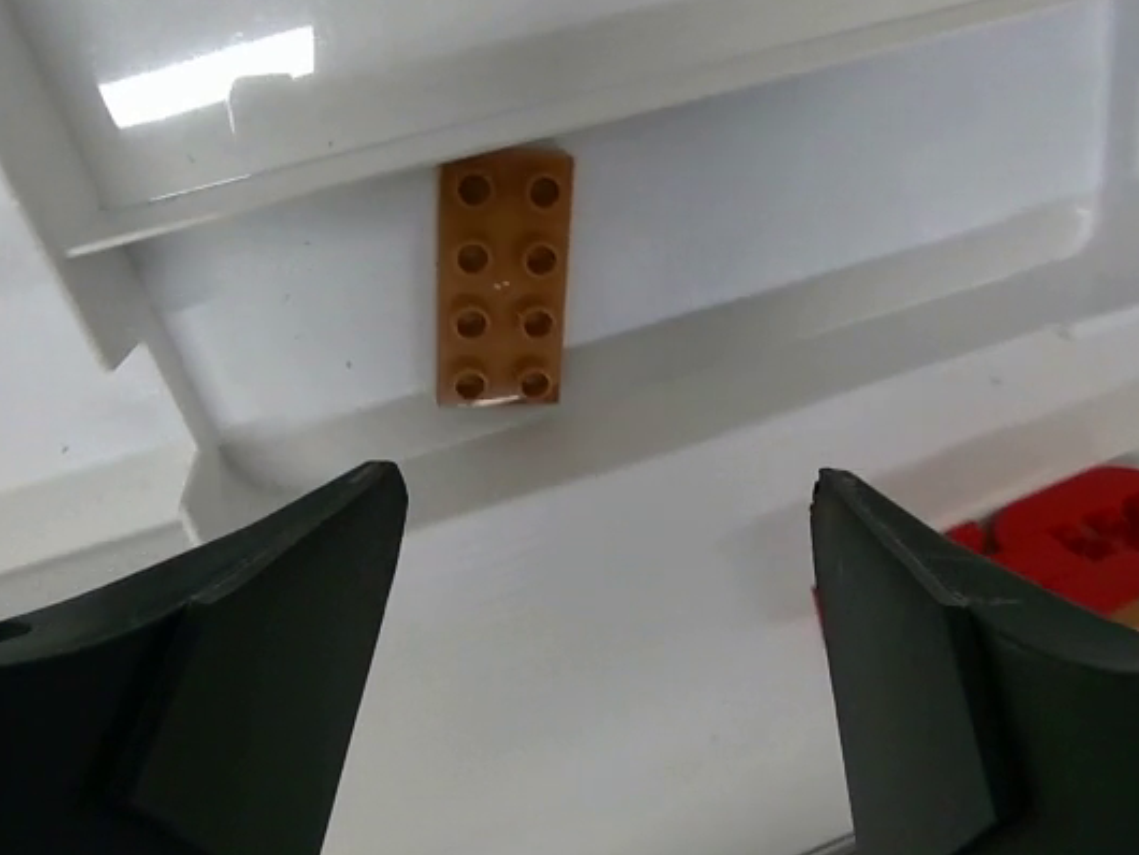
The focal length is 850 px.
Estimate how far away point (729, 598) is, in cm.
28.3
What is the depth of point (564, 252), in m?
0.206
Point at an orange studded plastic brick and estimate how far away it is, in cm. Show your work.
Location: (503, 200)
Endpoints: (496, 402), (507, 151)
Apparent size = √((507 − 496)² + (402 − 151)²) = 251 px
Physical size ≈ 6.2 cm
Depth = focal length × physical size ÷ apparent size = 850 × 6.2 ÷ 251 = 21.0 cm
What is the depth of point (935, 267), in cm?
24.8
